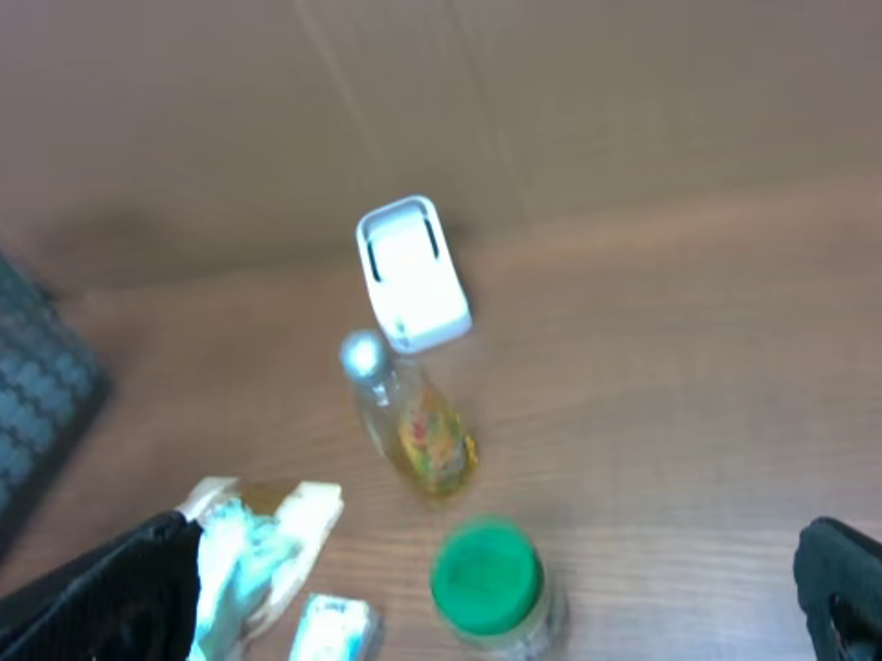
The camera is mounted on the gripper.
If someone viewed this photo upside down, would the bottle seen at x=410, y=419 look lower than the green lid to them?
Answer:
yes
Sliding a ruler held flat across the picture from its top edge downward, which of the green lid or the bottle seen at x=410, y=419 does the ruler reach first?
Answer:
the bottle
